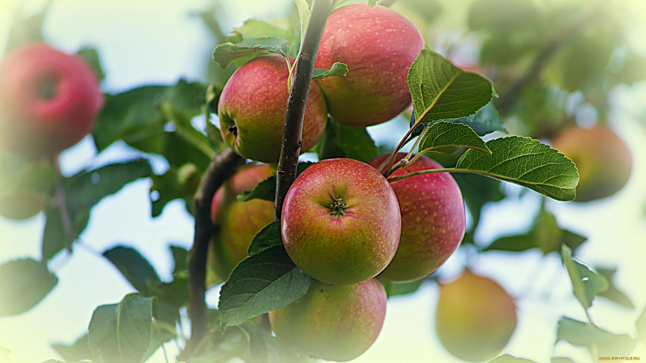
Determine the length of the green leaf @ (526, 166). (Unit: metres) Roughly is fine.
It measures roughly 0.07 m.
Measure longest side of the apple @ (425, 219). (Unit: metres) Roughly is fine.
I'd put the apple @ (425, 219) at 0.08 m.
